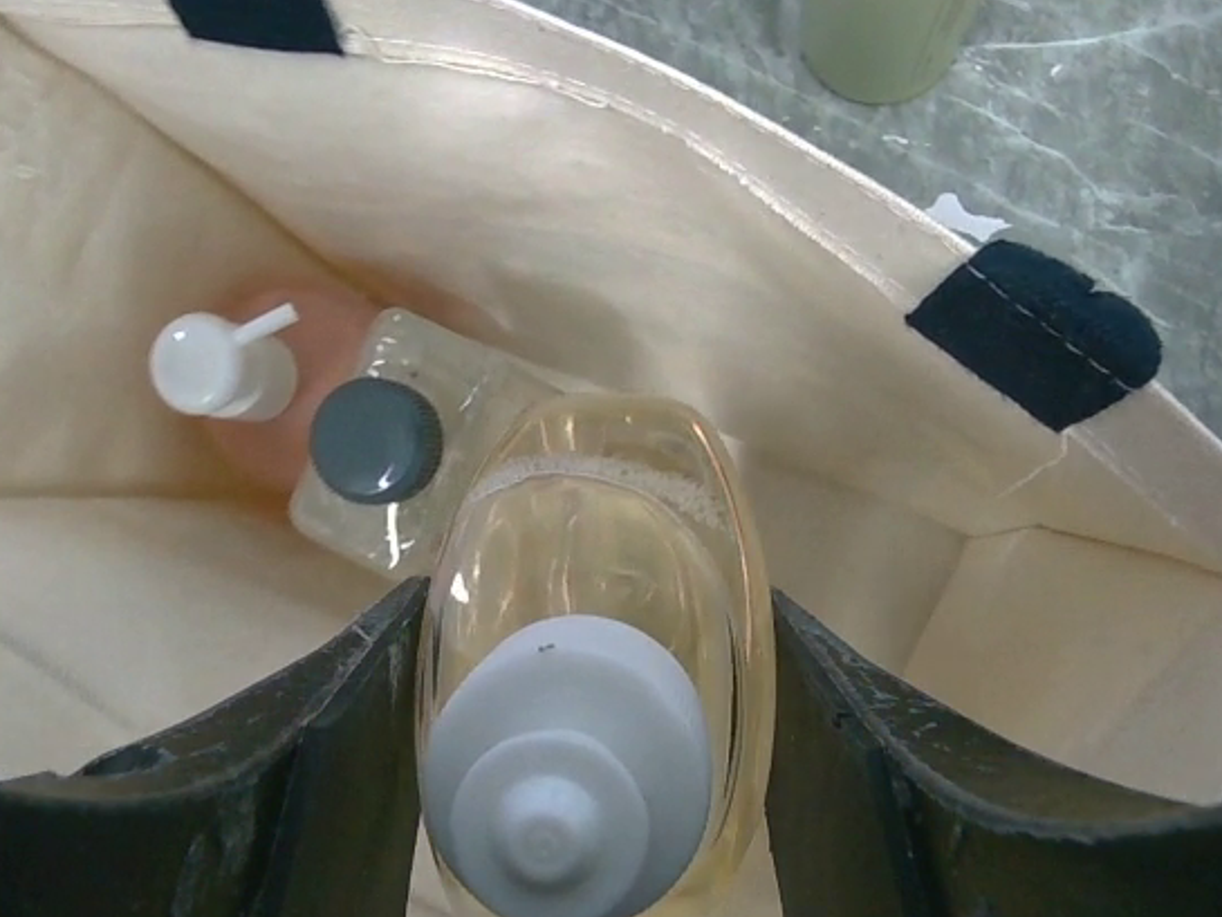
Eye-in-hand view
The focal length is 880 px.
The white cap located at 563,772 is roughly 0.03 m across.
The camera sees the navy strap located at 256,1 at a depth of 0.18 m.
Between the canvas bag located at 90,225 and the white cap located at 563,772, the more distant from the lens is the canvas bag.
